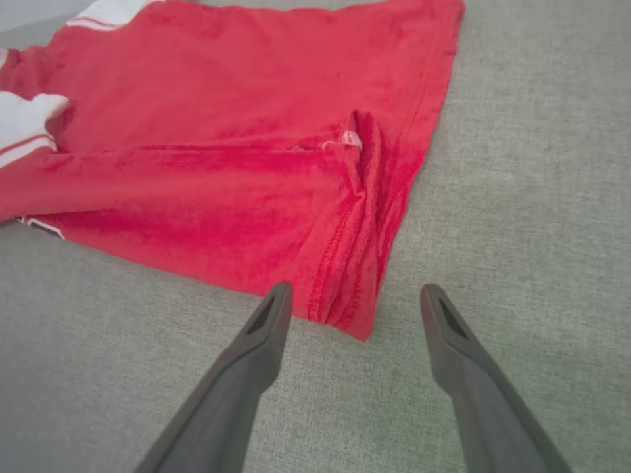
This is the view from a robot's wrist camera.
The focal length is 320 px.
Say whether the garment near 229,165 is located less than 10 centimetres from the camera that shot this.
no
